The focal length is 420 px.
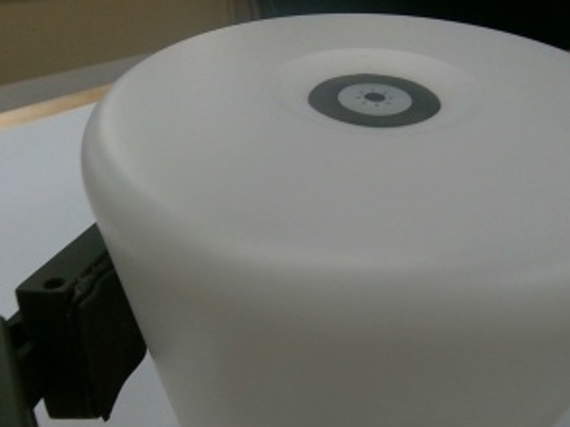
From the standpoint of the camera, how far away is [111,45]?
4.898 ft

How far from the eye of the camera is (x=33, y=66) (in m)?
1.401

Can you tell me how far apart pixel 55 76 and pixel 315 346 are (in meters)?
1.673

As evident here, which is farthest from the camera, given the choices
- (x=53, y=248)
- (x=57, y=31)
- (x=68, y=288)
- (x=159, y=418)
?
(x=57, y=31)

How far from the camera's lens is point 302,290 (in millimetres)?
46

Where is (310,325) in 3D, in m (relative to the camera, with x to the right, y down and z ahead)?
(0.003, 0.013, 0.047)

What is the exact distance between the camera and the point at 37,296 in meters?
0.066

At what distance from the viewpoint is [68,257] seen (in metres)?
0.075

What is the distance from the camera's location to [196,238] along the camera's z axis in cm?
4.9

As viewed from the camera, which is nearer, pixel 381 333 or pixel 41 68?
pixel 381 333

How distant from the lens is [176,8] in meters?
1.554

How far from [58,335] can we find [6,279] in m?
0.198

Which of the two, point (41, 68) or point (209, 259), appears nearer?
point (209, 259)

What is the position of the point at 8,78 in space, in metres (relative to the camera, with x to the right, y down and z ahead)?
(-0.889, -0.436, 1.385)

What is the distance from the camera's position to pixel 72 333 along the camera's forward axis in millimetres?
68

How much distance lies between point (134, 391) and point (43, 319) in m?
0.127

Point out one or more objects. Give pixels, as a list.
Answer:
- container [399,242]

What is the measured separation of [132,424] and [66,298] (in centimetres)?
12.5
